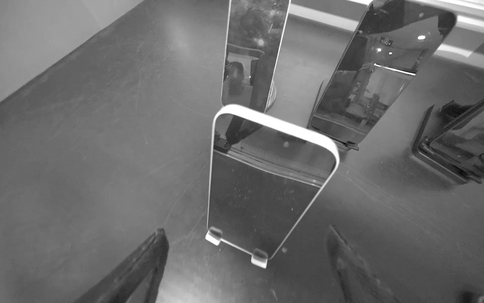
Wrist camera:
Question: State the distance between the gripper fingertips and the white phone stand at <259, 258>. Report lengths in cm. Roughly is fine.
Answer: 10 centimeters

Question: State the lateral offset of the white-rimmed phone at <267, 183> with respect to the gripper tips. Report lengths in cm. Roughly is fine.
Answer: 2 centimeters right

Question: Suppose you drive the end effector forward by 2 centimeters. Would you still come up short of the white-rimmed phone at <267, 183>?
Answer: yep

